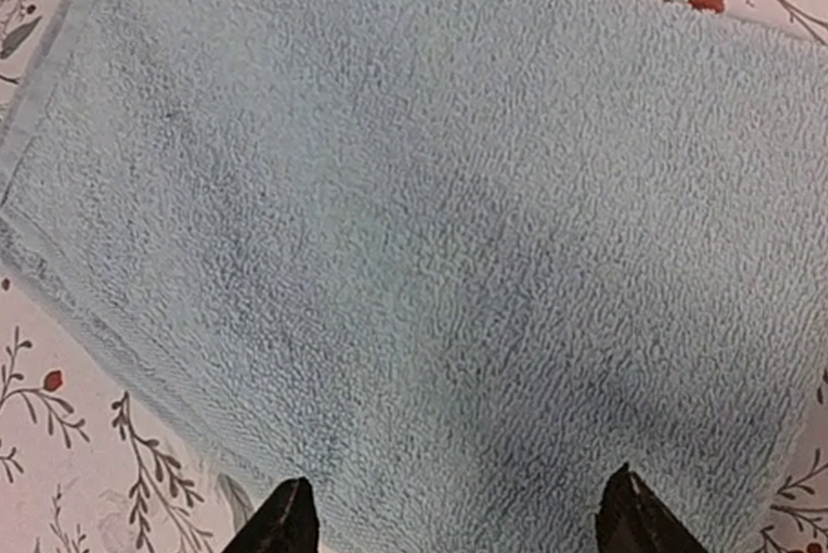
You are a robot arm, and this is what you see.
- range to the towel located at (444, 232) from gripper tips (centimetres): 7.4
